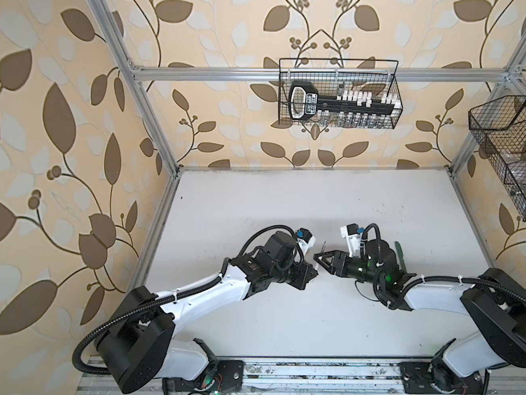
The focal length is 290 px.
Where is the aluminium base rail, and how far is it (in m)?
(273, 388), 0.738 m
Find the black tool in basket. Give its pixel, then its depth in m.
(305, 103), 0.853 m
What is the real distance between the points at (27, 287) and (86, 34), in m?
0.644
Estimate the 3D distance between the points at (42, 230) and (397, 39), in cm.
102.9
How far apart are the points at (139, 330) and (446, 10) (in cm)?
103.8
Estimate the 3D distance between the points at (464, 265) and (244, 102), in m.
0.908
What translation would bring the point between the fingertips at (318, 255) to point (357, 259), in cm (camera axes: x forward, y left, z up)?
-7.4, -9.9, 0.4
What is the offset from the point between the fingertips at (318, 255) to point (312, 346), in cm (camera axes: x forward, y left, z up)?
-5.1, 1.8, -23.6
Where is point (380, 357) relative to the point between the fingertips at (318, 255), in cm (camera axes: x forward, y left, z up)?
-6.3, -16.2, -26.0
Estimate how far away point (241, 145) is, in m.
1.173
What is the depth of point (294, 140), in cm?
114.7
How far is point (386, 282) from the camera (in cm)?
69.6
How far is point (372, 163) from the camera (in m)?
1.238
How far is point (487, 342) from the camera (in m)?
0.478
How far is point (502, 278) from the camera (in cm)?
49.2
